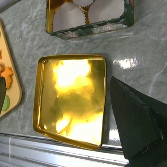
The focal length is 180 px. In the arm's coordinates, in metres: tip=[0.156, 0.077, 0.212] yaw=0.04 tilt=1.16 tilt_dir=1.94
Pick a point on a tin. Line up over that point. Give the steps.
Tin: pixel (89, 31)
Spot straight below the gripper: (134, 87)
Offset right in the picture ≈ -0.068 m
Offset up in the picture ≈ 0.108 m
Picture right, in the arm's axes = (cos(yaw), sin(yaw)) = (cos(0.04), sin(0.04)) = (0.999, 0.040)
Picture up, in the arm's axes = (-sin(yaw), cos(yaw)) = (-0.040, 0.999)
Move = offset right · picture right + offset up · picture up = -0.068 · (0.999, 0.040) + 0.108 · (-0.040, 0.999) = (-0.072, 0.105) m
Target = tip + move = (0.156, 0.077) + (-0.072, 0.105) = (0.084, 0.182) m
Distance to move = √((-0.072)² + 0.105²) = 0.127 m
Lined up already (within 0.02 m)? 0.127 ≥ 0.02, so no
